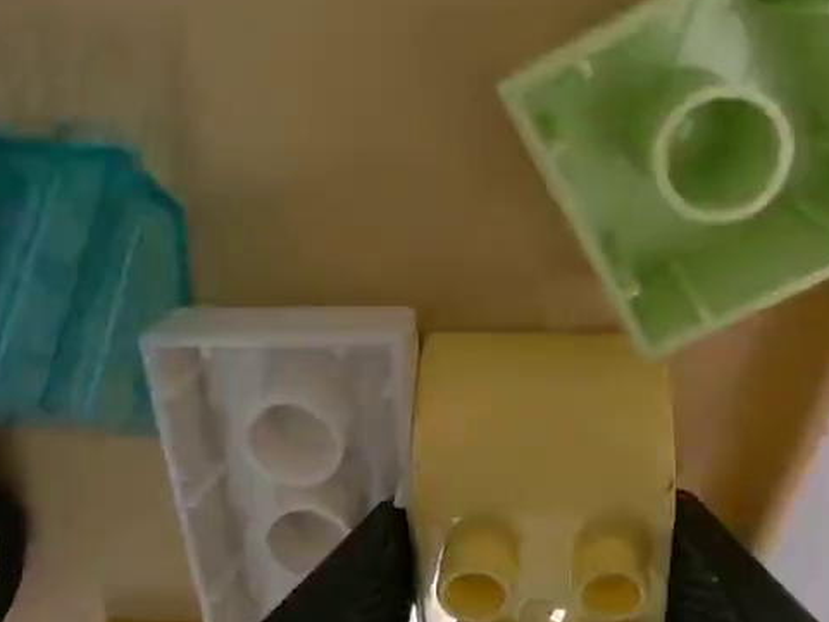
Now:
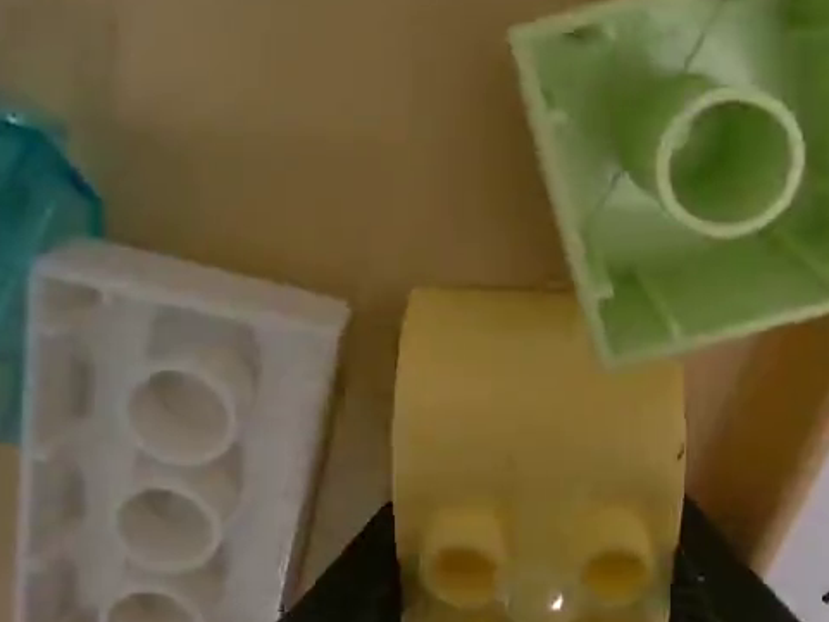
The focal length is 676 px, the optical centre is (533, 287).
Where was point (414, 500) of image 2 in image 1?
moved
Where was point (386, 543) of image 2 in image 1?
on the gripper
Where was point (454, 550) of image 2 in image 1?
moved
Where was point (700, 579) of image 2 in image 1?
on the gripper
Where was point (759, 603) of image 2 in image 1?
on the gripper
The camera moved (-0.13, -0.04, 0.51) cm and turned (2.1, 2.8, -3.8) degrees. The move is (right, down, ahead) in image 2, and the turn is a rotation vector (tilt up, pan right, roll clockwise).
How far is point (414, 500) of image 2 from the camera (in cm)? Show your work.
Same point in image 1: it moved, so can't triangulate
Depth by eye ~ 7.1 cm
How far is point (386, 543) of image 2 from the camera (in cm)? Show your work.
Same point in image 1: it moves with the camera, so can't triangulate
Depth by eye ~ 7.6 cm
